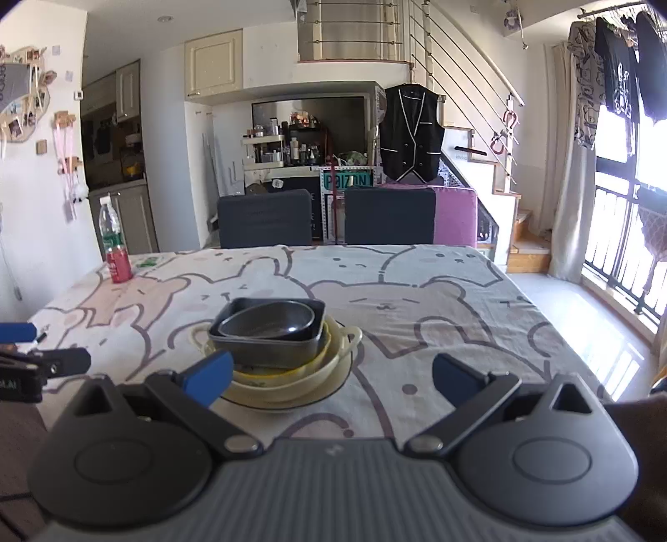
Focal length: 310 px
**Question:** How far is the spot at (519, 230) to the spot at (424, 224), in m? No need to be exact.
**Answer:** 1.92 m

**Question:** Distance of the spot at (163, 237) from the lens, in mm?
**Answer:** 2359 mm

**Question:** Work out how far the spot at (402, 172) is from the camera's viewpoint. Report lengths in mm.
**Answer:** 2053 mm

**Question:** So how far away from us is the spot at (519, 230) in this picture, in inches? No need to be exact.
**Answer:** 100 in

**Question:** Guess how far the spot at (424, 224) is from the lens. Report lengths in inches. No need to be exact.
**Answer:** 49 in

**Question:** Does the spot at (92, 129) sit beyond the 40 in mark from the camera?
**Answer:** yes

